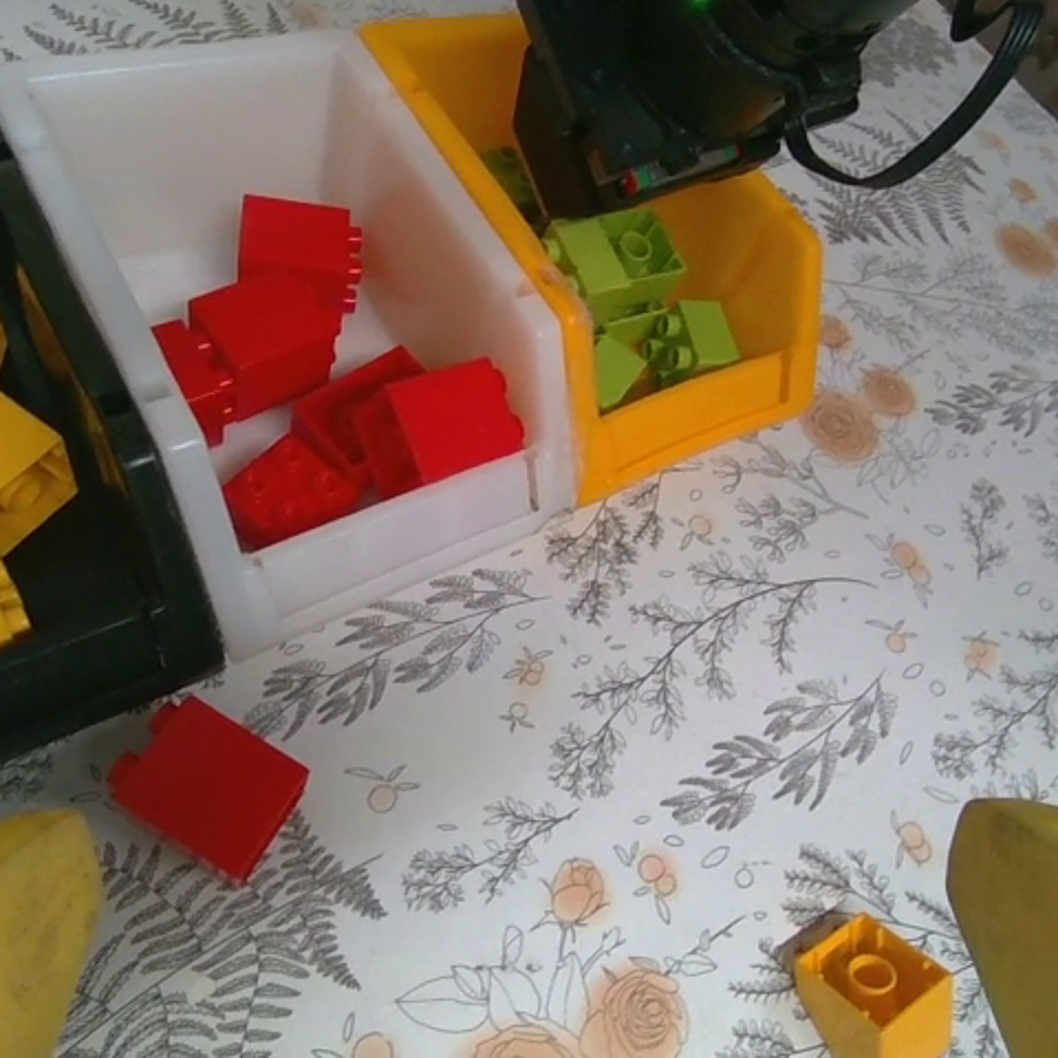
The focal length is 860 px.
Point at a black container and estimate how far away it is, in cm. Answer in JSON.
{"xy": [124, 607], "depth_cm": 21.8}
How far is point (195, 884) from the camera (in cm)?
23.4
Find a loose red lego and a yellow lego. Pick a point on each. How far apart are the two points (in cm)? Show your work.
Loose red lego: at (208, 785), depth ≈ 21.7 cm
Yellow lego: at (869, 986), depth ≈ 25.1 cm
Difference in the image plane ≈ 19.6 cm
Depth difference = 25.1 - 21.7 = 3.4 cm
Straight-line distance = √(difference in the image plane² + depth difference²) = √(19.6² + 3.4²) = 19.9 cm
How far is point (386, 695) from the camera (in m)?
0.272
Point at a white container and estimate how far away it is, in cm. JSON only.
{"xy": [400, 541], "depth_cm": 25.3}
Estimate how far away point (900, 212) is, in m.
0.473
